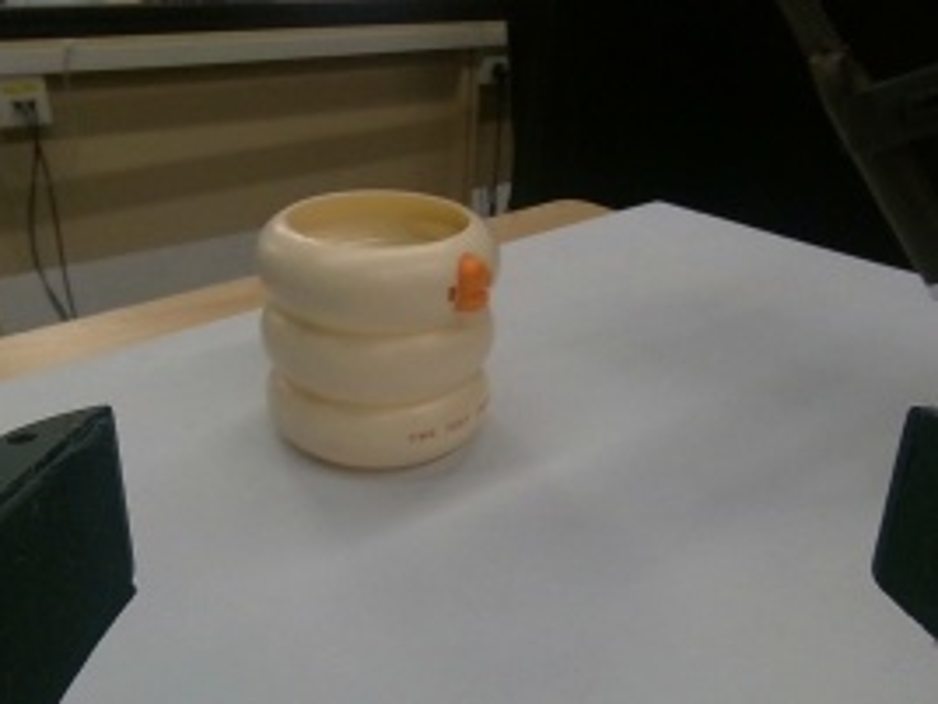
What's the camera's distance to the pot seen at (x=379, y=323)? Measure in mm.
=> About 292 millimetres.
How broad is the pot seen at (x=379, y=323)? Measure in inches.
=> About 3.8 inches.
